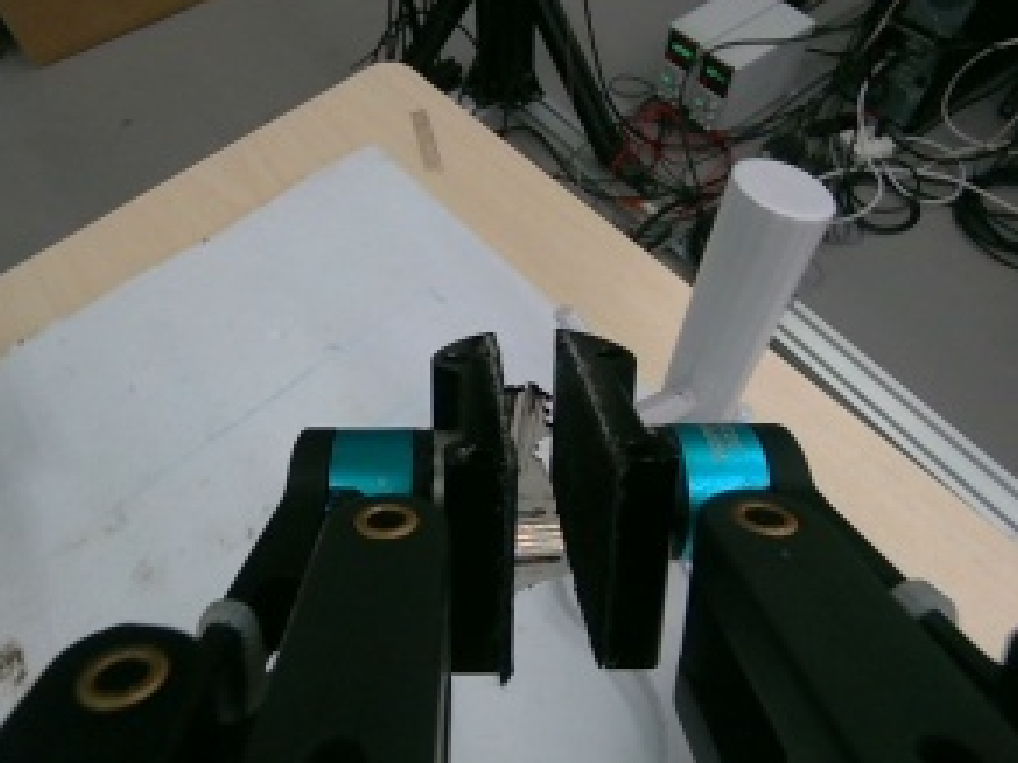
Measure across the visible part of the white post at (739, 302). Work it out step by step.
Physical size ≈ 1.9 cm
Opposite edges: (692, 284), (777, 318)
Apparent size = sqrt((777 - 692)^2 + (318 - 284)^2) = 92 px
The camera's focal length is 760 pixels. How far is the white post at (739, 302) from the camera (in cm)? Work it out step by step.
Depth = focal length * physical size / apparent size = 760 * 1.9 / 92 = 15.7 cm
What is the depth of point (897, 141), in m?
1.37
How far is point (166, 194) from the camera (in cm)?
55.1
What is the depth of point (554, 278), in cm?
46.8
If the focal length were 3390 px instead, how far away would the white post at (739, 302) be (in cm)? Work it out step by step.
Depth = focal length * physical size / apparent size = 3390 * 1.9 / 92 = 70.0 cm
